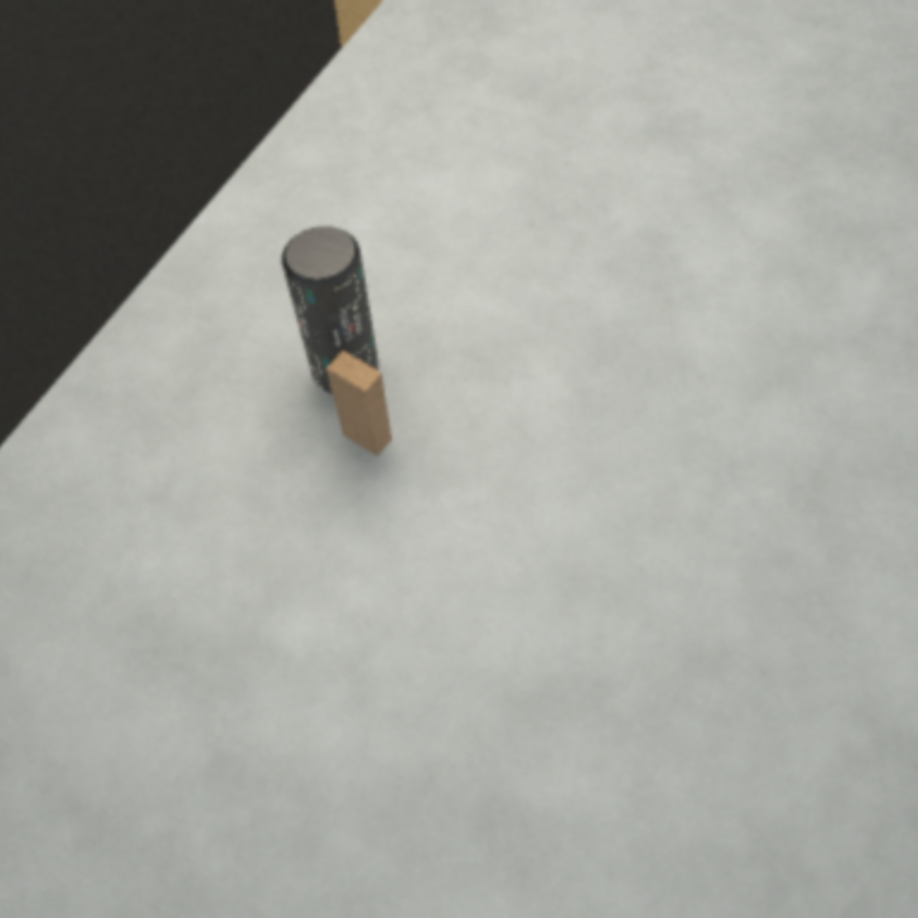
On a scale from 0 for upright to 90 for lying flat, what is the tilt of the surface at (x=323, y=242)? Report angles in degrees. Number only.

90

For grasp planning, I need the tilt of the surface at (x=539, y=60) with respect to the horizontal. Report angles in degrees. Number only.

0

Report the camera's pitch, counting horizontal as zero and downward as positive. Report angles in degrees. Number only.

60

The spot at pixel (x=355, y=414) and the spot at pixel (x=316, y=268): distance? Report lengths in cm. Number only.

10.6

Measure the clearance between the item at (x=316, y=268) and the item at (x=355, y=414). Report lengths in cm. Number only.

2.0

